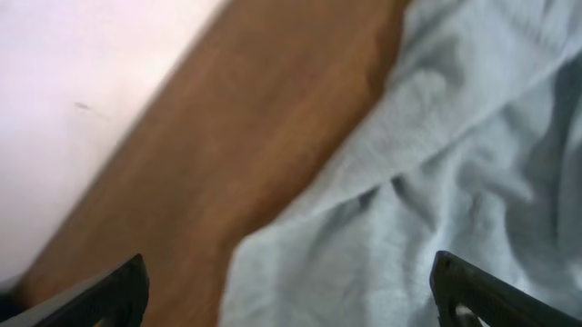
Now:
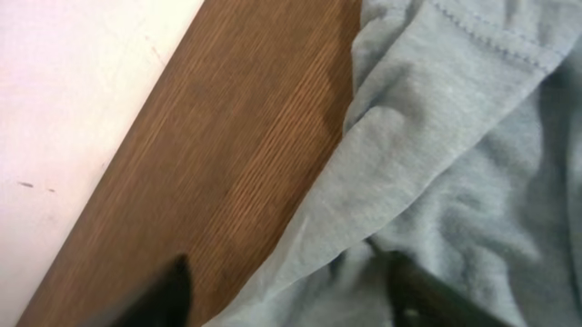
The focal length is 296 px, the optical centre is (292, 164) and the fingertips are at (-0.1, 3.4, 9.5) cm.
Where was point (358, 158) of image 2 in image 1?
[401, 111]
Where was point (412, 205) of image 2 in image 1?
[440, 153]
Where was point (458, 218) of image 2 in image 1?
[474, 167]
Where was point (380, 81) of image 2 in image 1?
[429, 46]
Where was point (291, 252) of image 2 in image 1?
[335, 180]
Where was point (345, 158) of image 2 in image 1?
[388, 110]
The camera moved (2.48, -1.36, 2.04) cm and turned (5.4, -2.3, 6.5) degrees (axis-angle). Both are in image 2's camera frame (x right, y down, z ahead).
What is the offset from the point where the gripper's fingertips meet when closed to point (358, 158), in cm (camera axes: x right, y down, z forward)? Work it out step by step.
Match in image 1: (401, 111)
Lens distortion: small
Without the rotation = (401, 111) rotated by (-5.4, 2.3, -6.5) degrees = (408, 126)
Parallax in x = 408 − 358 = 50 px
Pixels from centre = 408 − 292 = 116 px
Depth = (focal length × move right − pixels from centre × move ahead) / parallax = (296 × 2.48 − 116 × 2.04) / 50 = (734.08 − 236.64) / 50 = 497.44 / 50 = 9.9 cm
Right of the camera = (x − centre x) × depth / focal length = (358 − 292) × 9.9 / 296 = 2.2 cm
Down from the camera = (y − centre y) × depth / focal length = (158 − 164) × 9.9 / 296 = -0.2 cm
From the fingertips = (right, down, depth) − fingertips = (2.2, -0.2, 9.9) − (-0.1, 3.4, 9.5) = (2.3, -3.6, 0.4) cm
If I closed now, would that point be between the fingertips? no
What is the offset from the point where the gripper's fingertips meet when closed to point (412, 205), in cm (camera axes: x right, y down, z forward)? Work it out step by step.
Match in image 1: (440, 153)
Lens distortion: small
Without the rotation = (440, 153) rotated by (-5.4, 2.3, -6.5) degrees = (454, 163)
Parallax in x = 454 − 412 = 42 px
Pixels from centre = 454 − 292 = 162 px
Depth = (focal length × move right − pixels from centre × move ahead) / parallax = (296 × 2.48 − 162 × 2.04) / 42 = (734.08 − 330.48) / 42 = 403.6 / 42 = 9.6 cm
Right of the camera = (x − centre x) × depth / focal length = (412 − 292) × 9.6 / 296 = 3.9 cm
Down from the camera = (y − centre y) × depth / focal length = (205 − 164) × 9.6 / 296 = 1.3 cm
From the fingertips = (right, down, depth) − fingertips = (3.9, 1.3, 9.6) − (-0.1, 3.4, 9.5) = (4.0, -2.1, 0.1) cm
If I closed now, would that point be between the fingertips? no
